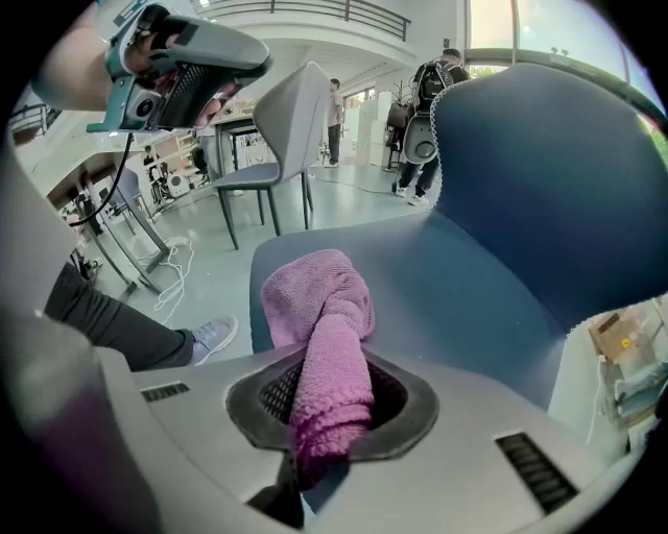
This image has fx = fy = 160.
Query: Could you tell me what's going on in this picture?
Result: A gripper holds a piece of fabric over a blue chair in a bright indoor space, with people and other furniture in the background.
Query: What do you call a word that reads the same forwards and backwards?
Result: A palindrome
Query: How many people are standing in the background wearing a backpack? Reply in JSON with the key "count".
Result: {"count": 1}
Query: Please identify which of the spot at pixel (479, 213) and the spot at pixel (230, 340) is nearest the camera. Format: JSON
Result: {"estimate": "spot at pixel (479, 213)"}
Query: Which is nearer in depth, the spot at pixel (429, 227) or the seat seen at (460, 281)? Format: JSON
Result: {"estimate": "seat seen at (460, 281)"}
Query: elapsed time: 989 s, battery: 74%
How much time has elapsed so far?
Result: The elapsed time is 989 seconds.
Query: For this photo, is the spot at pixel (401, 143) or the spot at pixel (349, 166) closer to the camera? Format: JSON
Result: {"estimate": "spot at pixel (401, 143)"}
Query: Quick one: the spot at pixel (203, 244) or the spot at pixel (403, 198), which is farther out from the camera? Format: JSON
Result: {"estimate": "spot at pixel (403, 198)"}
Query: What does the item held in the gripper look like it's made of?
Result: It looks like a soft, fuzzy fabric, similar to terry towelling.
